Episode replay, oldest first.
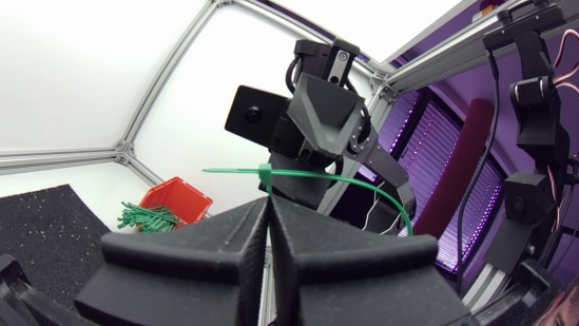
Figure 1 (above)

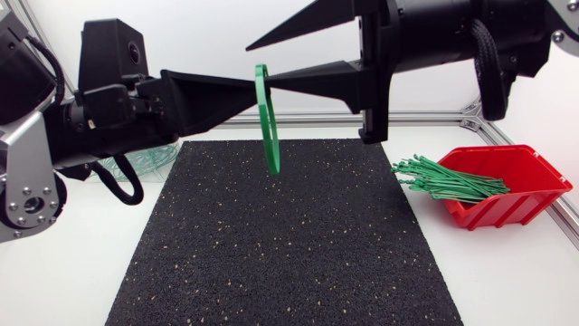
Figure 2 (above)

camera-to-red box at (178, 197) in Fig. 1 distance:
27 inches.
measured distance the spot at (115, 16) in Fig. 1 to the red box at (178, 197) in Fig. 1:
22 inches.
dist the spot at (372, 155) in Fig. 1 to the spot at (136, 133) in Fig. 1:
32 inches.
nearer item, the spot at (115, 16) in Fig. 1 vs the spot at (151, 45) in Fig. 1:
The spot at (115, 16) in Fig. 1.
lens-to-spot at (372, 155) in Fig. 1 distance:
14 inches.
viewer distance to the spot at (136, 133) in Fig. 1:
30 inches.
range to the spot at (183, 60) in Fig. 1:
30 inches.
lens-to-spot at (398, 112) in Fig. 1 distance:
99 inches.
